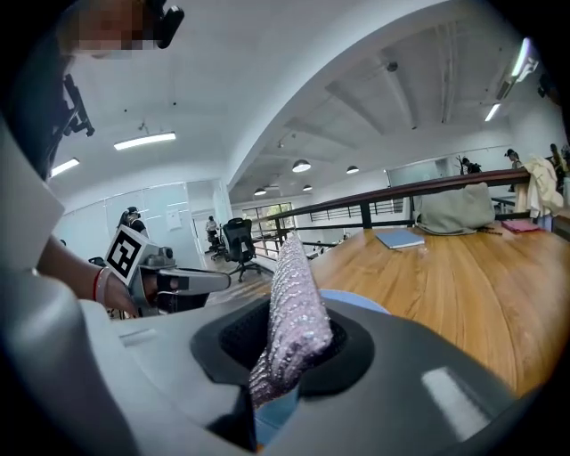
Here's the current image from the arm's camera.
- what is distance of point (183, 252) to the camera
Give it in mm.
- Its depth is about 2743 millimeters.
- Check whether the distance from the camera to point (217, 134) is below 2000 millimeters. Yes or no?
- no
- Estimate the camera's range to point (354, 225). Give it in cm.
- Looks like 101.9 centimeters.
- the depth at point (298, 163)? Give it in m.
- Looks like 3.327 meters.
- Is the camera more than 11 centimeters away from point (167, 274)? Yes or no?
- yes
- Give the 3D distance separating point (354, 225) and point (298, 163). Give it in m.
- I get 2.868 meters.
